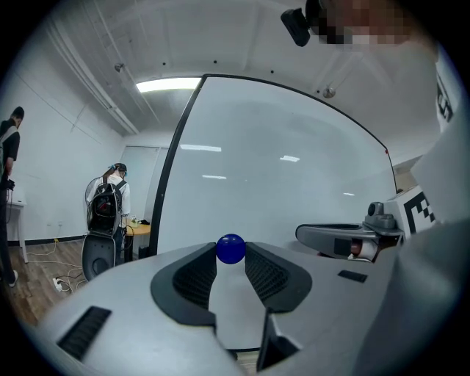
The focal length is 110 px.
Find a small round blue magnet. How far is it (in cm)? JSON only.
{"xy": [230, 248], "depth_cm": 9.4}
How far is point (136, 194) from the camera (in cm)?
189.4
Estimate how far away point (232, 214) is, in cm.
21.7
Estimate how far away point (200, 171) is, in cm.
23.1
